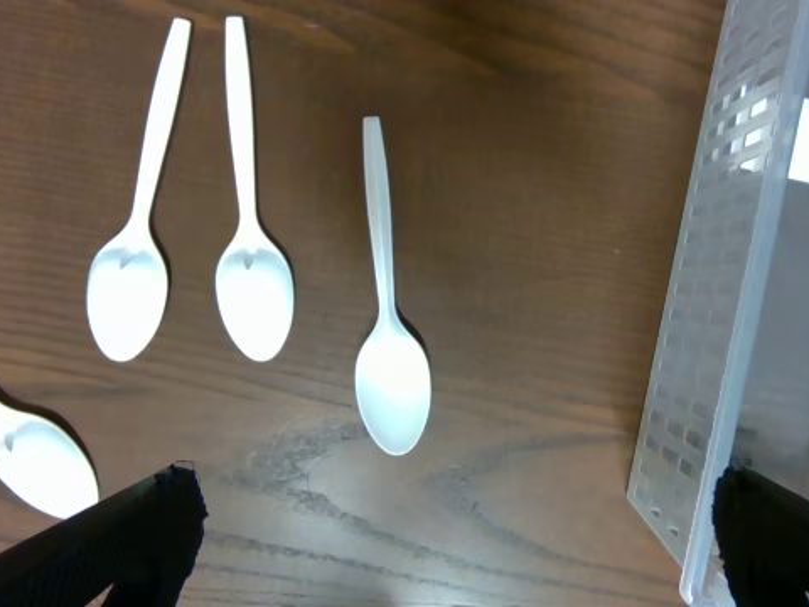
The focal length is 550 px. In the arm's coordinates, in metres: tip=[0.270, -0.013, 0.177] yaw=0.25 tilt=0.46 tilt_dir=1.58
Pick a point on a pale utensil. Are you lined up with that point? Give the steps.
Pale utensil: at (128, 272)
Spot straight below the gripper: (408, 365)
Offset right in the picture ≈ -0.136 m
Offset up in the picture ≈ 0.046 m
Picture right, in the arm's axes = (cos(yaw), sin(yaw)) = (cos(0.25), sin(0.25)) = (0.969, 0.247)
Picture up, in the arm's axes = (-sin(yaw), cos(yaw)) = (-0.247, 0.969)
Move = offset right · picture right + offset up · picture up = -0.136 · (0.969, 0.247) + 0.046 · (-0.247, 0.969) = (-0.143, 0.011) m
Target = tip + move = (0.270, -0.013) + (-0.143, 0.011) = (0.127, -0.002) m
Length of the move = √((-0.143)² + 0.011²) = 0.143 m
Lined up (within 0.02 m)? 0.143 ≥ 0.02, so no
